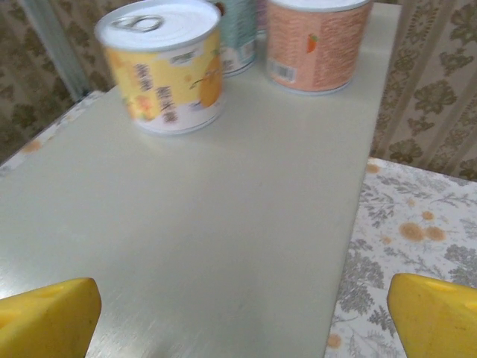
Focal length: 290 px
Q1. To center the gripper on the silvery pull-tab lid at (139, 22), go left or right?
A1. left

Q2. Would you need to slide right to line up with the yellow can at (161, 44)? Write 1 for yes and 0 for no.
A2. 0

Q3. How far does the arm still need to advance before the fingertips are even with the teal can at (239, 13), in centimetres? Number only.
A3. 17.8

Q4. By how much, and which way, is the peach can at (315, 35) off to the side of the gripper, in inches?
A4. right 1.9

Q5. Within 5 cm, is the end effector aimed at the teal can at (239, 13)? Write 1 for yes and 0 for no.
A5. 0

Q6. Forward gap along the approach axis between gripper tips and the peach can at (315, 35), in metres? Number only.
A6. 0.143

